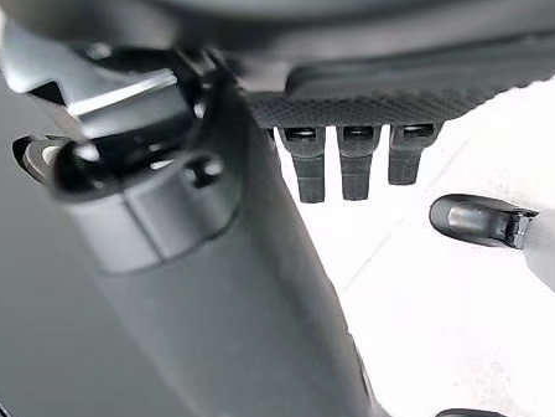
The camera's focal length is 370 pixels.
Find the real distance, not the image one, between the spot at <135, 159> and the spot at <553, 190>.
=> About 60.5 cm.
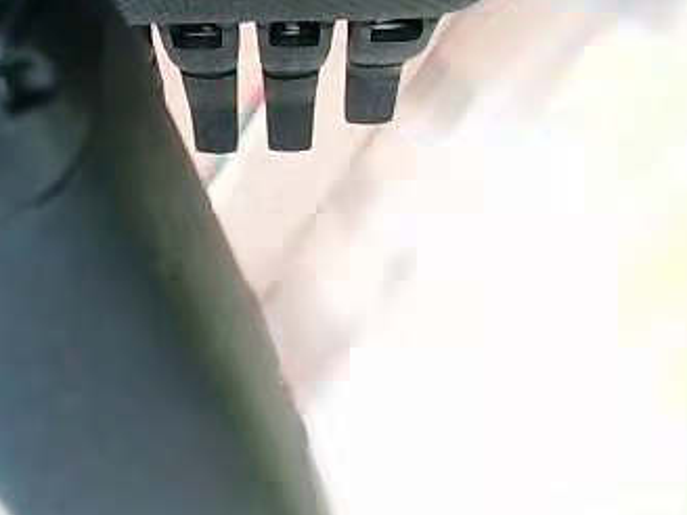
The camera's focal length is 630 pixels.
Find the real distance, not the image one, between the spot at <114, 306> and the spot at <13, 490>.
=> About 3.1 cm.
